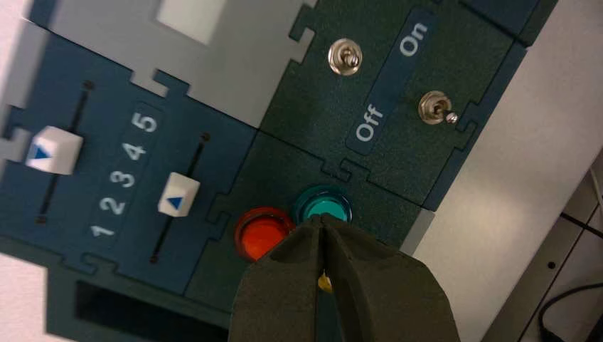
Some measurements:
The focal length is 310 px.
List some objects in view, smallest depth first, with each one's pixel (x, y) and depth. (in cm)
- metal toggle switch: [345, 57]; 15.0 cm
- red push button: [259, 230]; 15.6 cm
- metal toggle switch: [434, 107]; 15.7 cm

